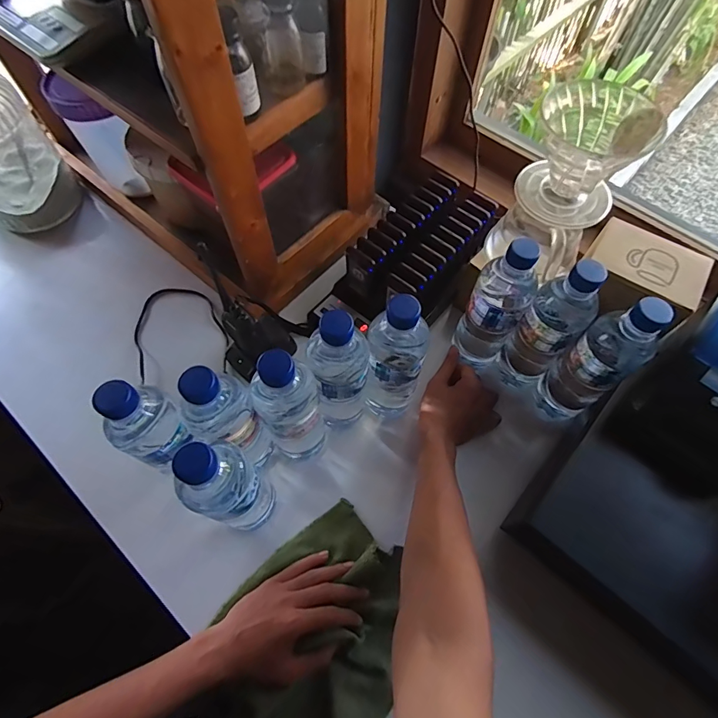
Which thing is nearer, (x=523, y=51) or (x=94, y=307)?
(x=94, y=307)

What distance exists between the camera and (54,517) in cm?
96.7

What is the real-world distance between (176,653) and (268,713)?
0.108 meters

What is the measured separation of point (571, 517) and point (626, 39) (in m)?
2.587

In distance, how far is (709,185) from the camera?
211.8 cm

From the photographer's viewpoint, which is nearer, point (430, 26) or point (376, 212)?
point (430, 26)

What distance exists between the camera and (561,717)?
563mm

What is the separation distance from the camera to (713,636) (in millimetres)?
416

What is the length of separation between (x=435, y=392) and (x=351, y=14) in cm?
42.6

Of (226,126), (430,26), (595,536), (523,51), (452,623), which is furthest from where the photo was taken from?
(523,51)

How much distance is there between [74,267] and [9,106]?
0.737ft

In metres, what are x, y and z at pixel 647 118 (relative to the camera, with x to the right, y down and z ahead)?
(0.279, -0.233, 0.409)

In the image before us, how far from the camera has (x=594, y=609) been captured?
0.578 meters

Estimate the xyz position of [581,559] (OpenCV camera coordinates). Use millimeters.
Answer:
(243, 218, 462)

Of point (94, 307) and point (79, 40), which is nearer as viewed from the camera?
point (79, 40)

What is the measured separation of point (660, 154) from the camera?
2237 mm

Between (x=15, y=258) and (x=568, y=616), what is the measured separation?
1001 millimetres

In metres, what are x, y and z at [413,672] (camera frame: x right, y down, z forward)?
(0.040, 0.232, 0.312)

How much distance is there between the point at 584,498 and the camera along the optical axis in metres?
0.476

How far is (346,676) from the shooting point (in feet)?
1.429

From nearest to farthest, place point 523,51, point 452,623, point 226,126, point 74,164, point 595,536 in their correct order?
point 452,623, point 226,126, point 595,536, point 74,164, point 523,51

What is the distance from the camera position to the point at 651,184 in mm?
2129

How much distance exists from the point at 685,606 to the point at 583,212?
0.424 meters
